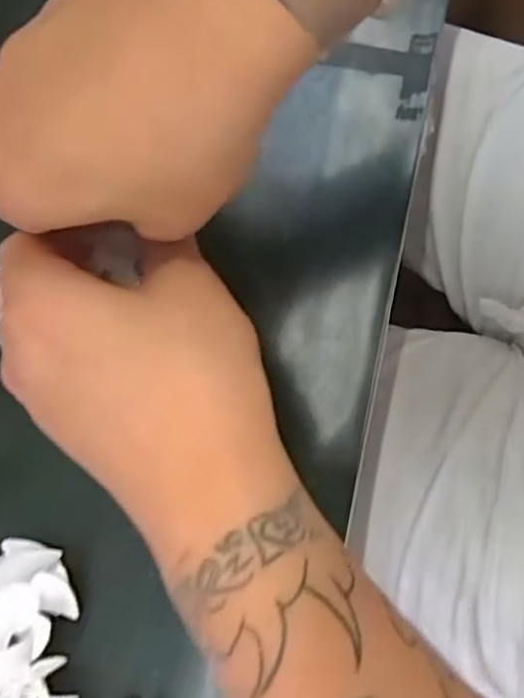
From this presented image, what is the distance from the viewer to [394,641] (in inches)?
7.49

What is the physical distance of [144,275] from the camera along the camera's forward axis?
0.758 ft

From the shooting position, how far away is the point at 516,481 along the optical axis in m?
0.366

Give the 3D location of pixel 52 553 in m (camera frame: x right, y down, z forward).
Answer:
(-0.086, 0.083, 0.309)

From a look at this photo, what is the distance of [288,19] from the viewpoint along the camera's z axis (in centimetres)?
15.6

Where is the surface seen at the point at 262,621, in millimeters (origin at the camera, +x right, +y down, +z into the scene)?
(2, 69, 183)

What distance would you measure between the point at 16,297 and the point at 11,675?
0.161m

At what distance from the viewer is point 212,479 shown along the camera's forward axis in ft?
0.643

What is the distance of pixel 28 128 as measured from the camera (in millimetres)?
192

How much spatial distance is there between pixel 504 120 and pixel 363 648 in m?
0.357

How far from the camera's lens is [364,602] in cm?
19.4

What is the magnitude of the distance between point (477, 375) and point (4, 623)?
280mm

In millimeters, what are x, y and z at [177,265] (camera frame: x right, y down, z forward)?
(-29, -32, 234)

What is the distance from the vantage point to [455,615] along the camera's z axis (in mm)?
391

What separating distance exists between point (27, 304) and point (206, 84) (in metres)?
0.096

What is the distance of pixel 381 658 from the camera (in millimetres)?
184
